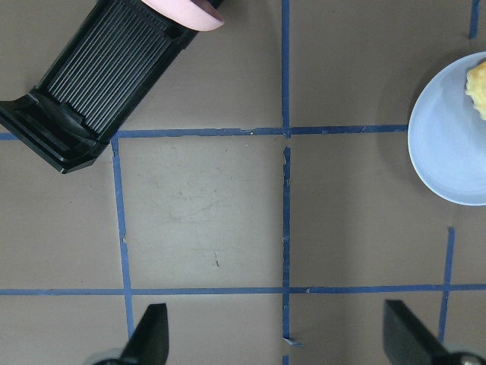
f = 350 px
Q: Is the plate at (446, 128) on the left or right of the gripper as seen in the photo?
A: right
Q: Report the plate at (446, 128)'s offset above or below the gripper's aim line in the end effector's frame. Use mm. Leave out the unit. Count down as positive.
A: -96
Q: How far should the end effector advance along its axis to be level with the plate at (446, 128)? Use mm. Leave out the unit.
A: 335
